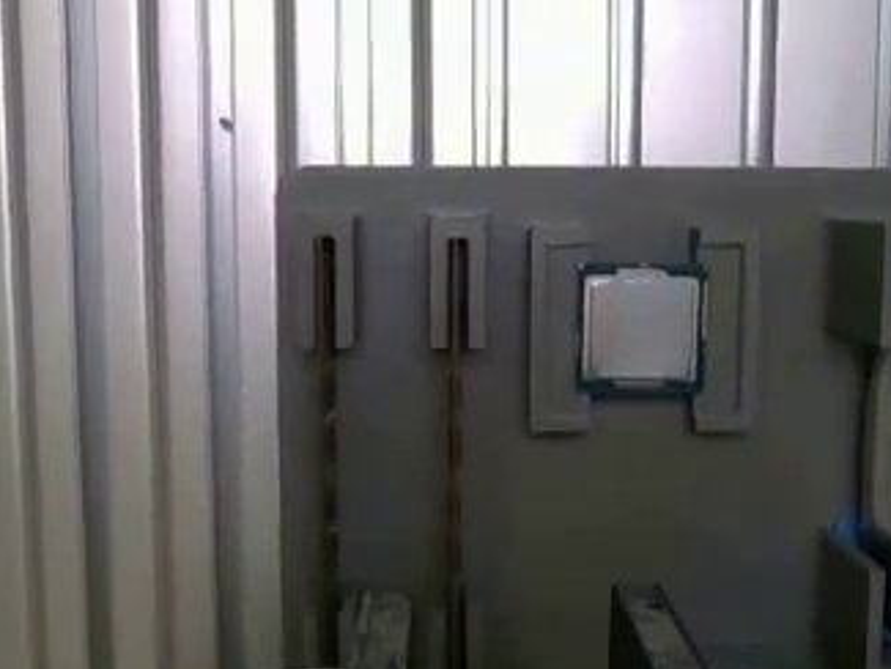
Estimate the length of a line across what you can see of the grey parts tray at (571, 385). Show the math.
True size ≈ 17.0 cm
Opposite edges: (283, 494), (856, 494)
Apparent size = 856 - 283 = 573 px
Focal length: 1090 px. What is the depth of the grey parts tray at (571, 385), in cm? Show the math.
Distance from the camera = focal length × true size / apparent size = 1090 × 17.0 / 573 = 32.3 cm
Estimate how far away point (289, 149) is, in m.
0.32
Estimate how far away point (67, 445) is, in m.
0.33
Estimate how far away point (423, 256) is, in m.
0.31
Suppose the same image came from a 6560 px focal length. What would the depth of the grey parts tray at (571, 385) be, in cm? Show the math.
Distance from the camera = focal length × true size / apparent size = 6560 × 17.0 / 573 = 194.6 cm
